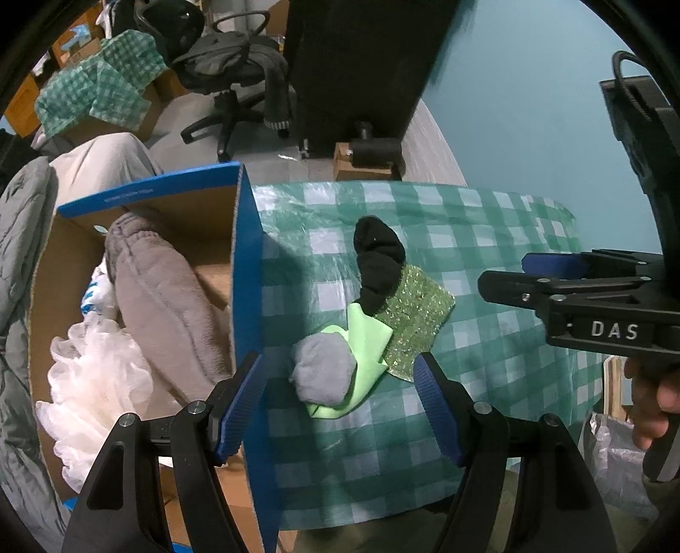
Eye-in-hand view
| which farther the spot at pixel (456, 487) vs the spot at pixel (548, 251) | The spot at pixel (548, 251) |
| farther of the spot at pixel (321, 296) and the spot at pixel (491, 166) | The spot at pixel (491, 166) |
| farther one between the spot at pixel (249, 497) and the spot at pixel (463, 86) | The spot at pixel (463, 86) |
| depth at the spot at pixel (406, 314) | 24.7 cm |
